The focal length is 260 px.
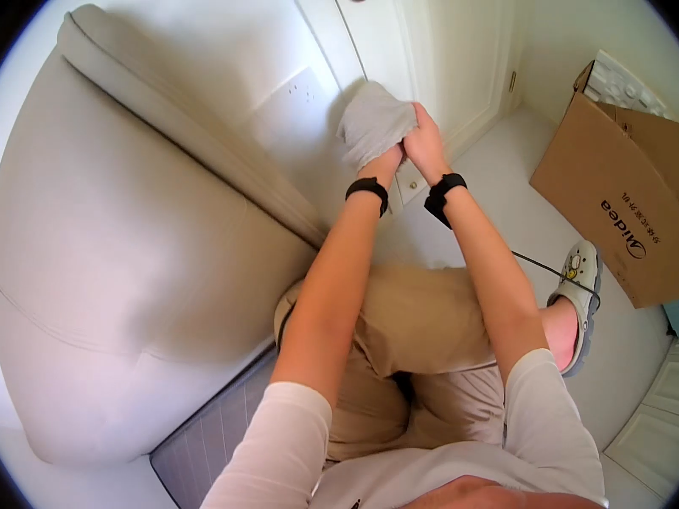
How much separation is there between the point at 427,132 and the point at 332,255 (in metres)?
0.254

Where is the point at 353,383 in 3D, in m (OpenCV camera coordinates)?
(0.023, 0.223, 0.414)

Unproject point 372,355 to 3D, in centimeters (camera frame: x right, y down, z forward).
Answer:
(4.6, 14.0, 34.3)

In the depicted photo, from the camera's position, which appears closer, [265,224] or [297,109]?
[265,224]

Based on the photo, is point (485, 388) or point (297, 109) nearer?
point (485, 388)

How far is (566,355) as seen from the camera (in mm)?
300

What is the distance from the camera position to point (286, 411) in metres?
0.198

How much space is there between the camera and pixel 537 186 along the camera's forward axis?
31.73 inches

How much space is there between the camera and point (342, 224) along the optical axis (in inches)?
13.88

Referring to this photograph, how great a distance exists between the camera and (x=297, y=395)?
0.688 ft

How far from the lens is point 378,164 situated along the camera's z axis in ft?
1.322

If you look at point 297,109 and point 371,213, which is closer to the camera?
point 371,213

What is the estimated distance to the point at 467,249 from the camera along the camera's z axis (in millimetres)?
341

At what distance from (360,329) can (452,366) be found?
15.9cm

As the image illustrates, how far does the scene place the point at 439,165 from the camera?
14.09 inches

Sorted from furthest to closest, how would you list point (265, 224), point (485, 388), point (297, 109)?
point (297, 109)
point (485, 388)
point (265, 224)

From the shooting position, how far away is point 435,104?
0.653 m

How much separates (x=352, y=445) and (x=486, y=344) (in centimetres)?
30.0

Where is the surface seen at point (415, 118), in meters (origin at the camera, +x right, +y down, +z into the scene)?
(0.127, -0.234, 0.388)

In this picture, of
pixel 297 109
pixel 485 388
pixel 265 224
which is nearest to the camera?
pixel 265 224

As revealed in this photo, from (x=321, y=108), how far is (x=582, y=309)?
0.629 m

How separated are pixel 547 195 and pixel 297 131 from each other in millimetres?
969

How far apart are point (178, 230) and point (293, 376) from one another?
0.626ft
